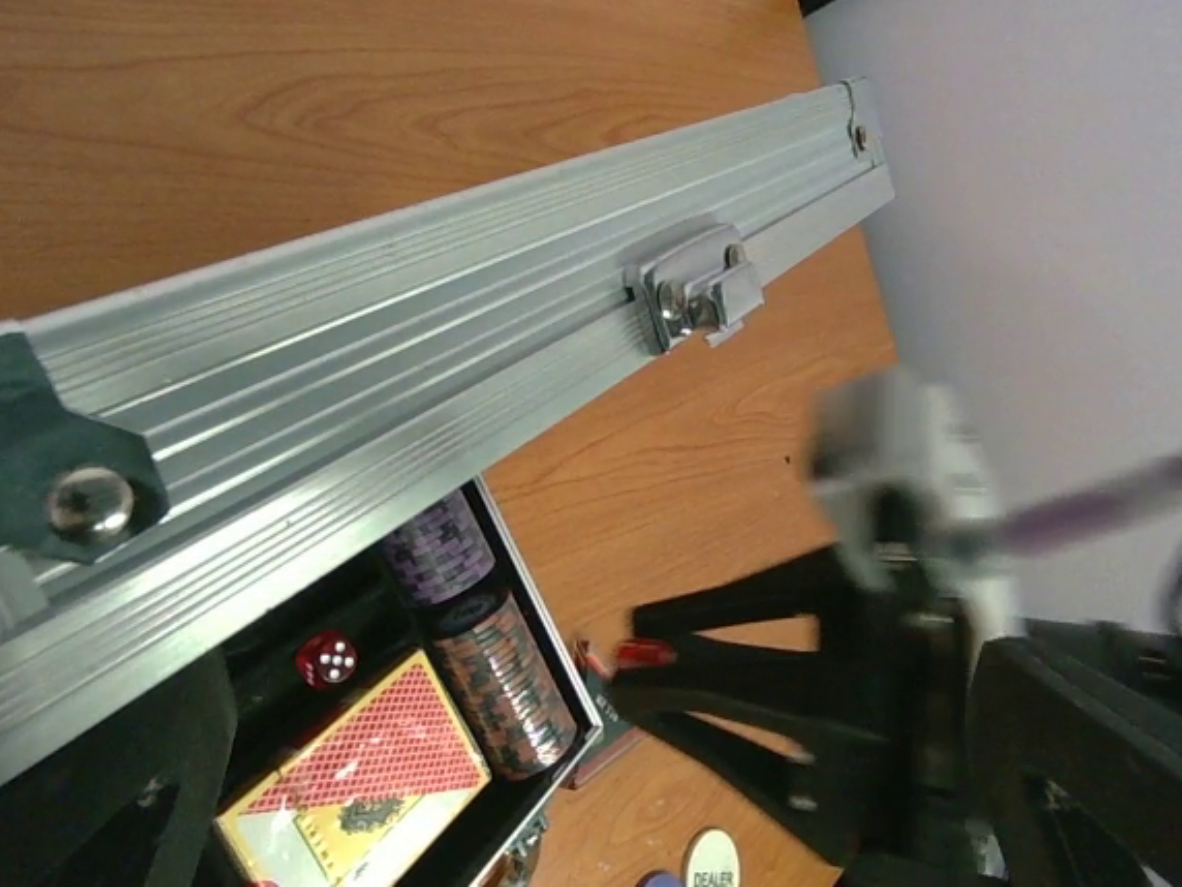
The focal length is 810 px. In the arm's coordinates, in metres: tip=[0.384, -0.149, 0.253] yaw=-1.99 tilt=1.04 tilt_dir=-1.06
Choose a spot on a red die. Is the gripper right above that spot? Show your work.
Red die: at (327, 658)
Going straight down, the gripper lands at: (62, 676)
Offset right in the image ≈ 0.080 m
Offset up in the image ≈ 0.007 m
Image right, in the arm's axes = (cos(yaw), sin(yaw)) = (cos(-1.99), sin(-1.99)) = (-0.407, -0.913)
Image up, in the arm's axes = (-sin(yaw), cos(yaw)) = (0.913, -0.407)
Move = offset right × image right + offset up × image up = 0.080 × (-0.407, -0.913) + 0.007 × (0.913, -0.407) = (-0.026, -0.076) m
Target = tip + move = (0.384, -0.149) + (-0.026, -0.076) = (0.358, -0.225) m
Length of the move = √((-0.026)² + (-0.076)²) = 0.080 m
Lined up (within 0.02 m)? 0.080 ≥ 0.02, so no
